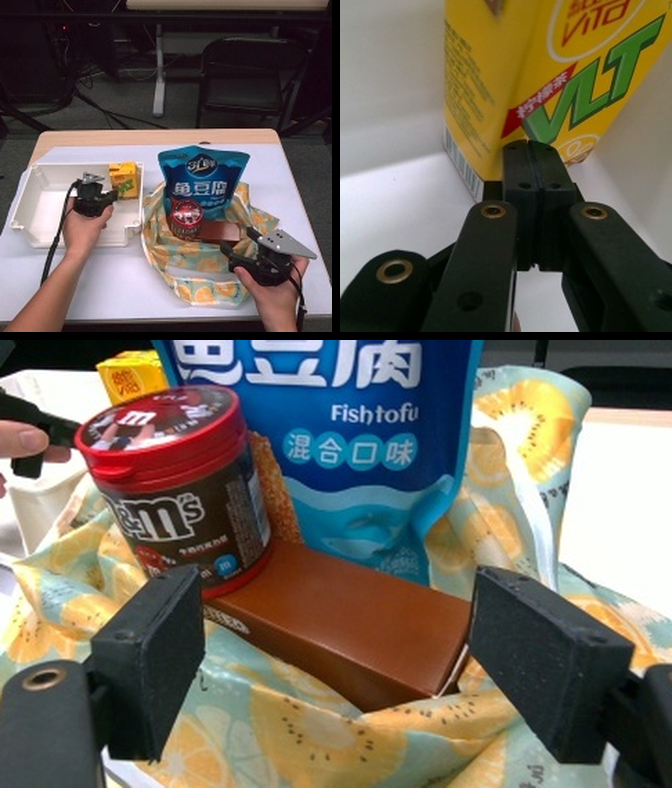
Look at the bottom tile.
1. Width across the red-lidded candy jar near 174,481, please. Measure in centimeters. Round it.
~6 centimeters
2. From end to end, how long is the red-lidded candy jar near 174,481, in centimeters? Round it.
~9 centimeters
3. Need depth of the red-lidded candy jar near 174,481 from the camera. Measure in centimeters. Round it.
~14 centimeters
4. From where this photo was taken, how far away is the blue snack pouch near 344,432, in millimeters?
~172 millimeters
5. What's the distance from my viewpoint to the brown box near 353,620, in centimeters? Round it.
~16 centimeters
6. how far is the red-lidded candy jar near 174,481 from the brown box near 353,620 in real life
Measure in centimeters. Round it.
~9 centimeters
